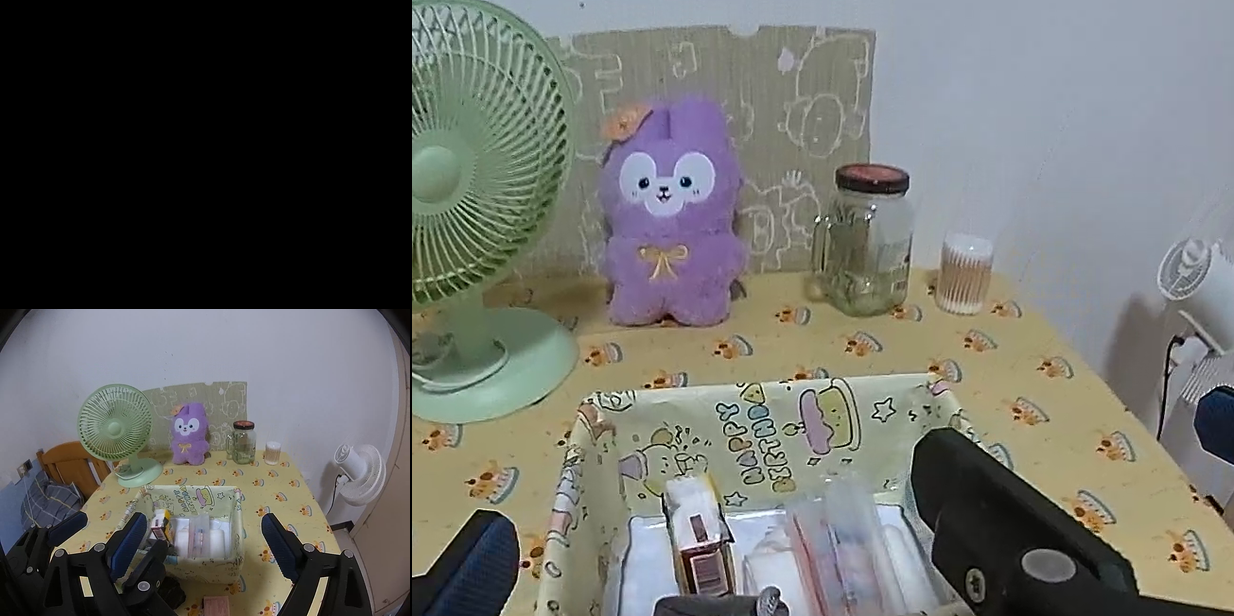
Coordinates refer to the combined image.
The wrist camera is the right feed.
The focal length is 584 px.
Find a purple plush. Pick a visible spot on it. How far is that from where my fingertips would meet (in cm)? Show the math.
Where the fingertips would meet: pixel (744, 504), depth ≈ 13.1 cm
Purple plush: pixel (668, 223), depth ≈ 52.4 cm
Forward = object depth - fingertip depth = 52.4 - 13.1 = 39.3 cm
Right of the fingertips ≈ -7.0 cm
Down from the fingertips ≈ -15.4 cm
Total distance = sqrt(forward^2 + right^2 + down^2) = sqrt(39.3^2 + (-7.0)^2 + (-15.4)^2) = 42.8 cm
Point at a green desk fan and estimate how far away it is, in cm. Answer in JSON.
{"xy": [427, 204], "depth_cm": 30.8}
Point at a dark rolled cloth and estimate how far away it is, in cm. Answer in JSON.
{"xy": [715, 615], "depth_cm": 21.5}
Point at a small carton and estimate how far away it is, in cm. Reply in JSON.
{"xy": [701, 540], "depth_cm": 23.6}
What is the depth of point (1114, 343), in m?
0.791
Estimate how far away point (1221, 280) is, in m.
0.534
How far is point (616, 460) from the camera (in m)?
0.310
